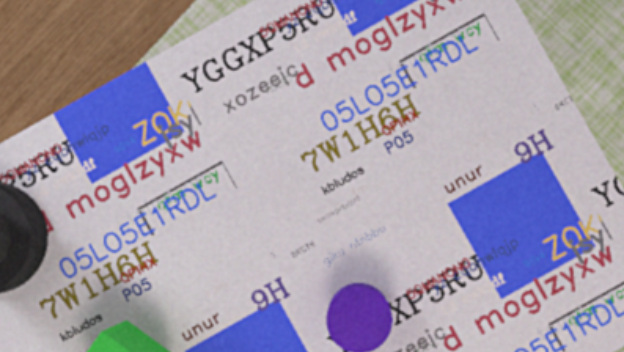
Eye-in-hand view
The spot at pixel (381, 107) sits 18.0 inches from the camera.
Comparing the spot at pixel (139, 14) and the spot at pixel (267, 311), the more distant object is the spot at pixel (139, 14).
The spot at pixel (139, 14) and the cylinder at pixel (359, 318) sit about 38.5 inches from each other.
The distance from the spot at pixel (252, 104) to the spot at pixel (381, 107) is 4.0 inches.
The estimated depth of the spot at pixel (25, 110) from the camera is 47.6 inches.
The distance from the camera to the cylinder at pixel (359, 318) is 16.4 inches.
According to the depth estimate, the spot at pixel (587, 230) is 17.2 inches from the camera.
